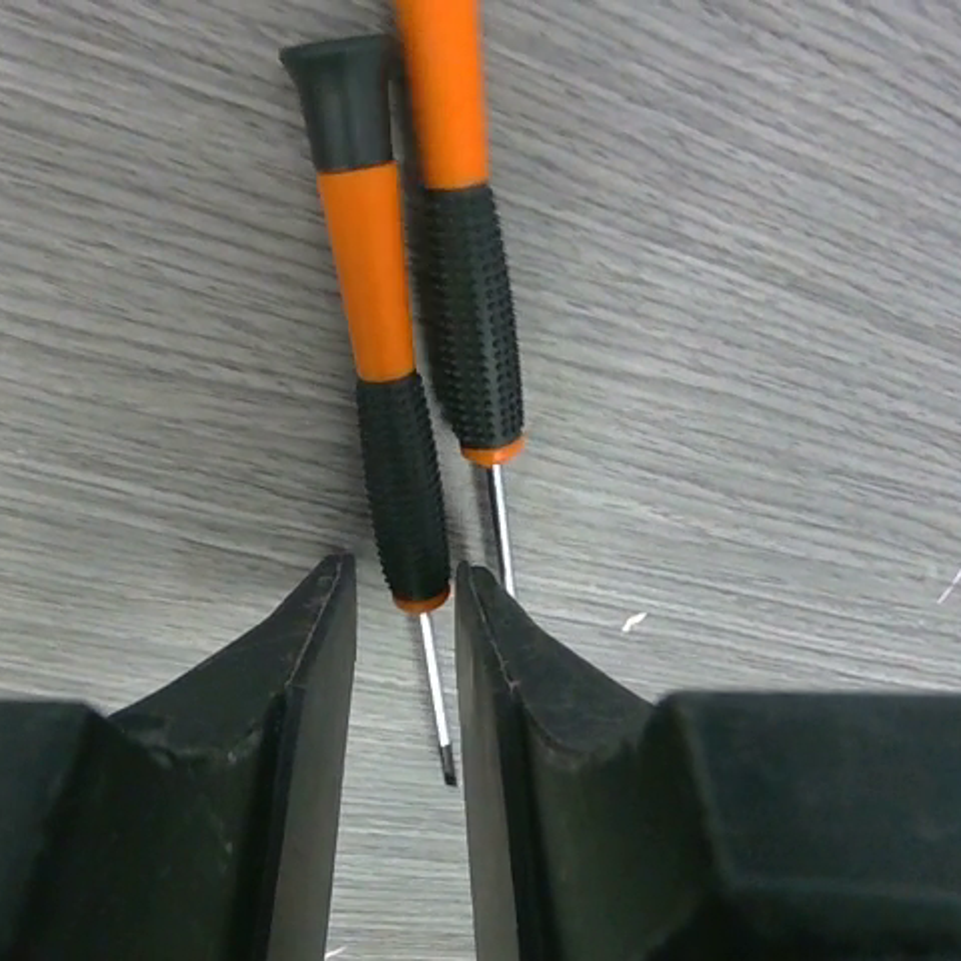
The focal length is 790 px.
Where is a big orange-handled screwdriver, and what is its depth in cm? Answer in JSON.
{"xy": [467, 315], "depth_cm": 12.5}
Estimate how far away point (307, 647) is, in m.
0.097
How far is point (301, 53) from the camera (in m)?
0.103
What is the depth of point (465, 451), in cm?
13.6
